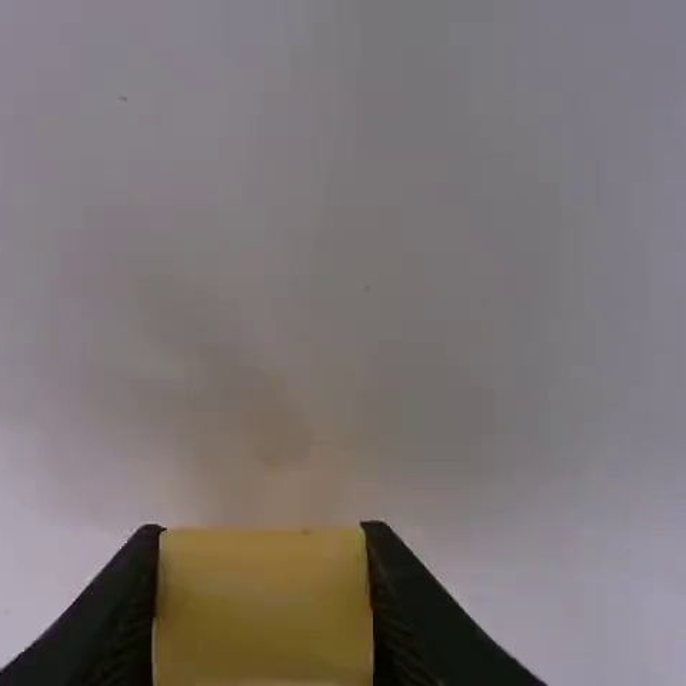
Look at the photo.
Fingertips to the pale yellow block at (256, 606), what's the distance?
15 mm
